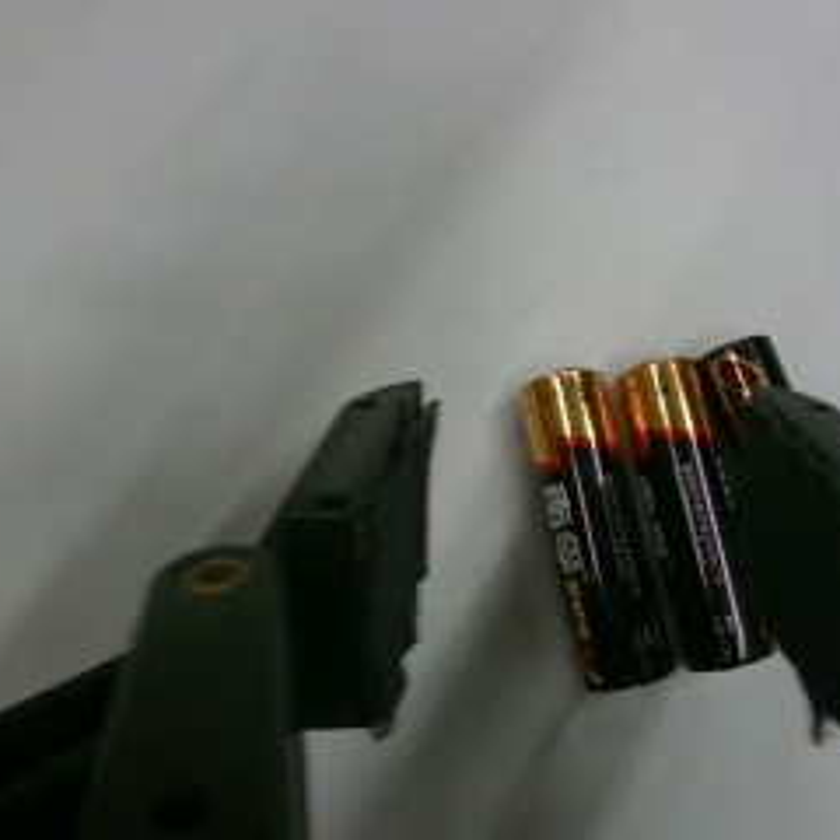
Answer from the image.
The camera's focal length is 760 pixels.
- How wide is the black-and-gold AA battery @ (624, 656) from the gripper's point of view (millimeters)?
- 13 millimeters
- The black-and-gold AA battery @ (624, 656) length (millimeters)?
- 49 millimeters
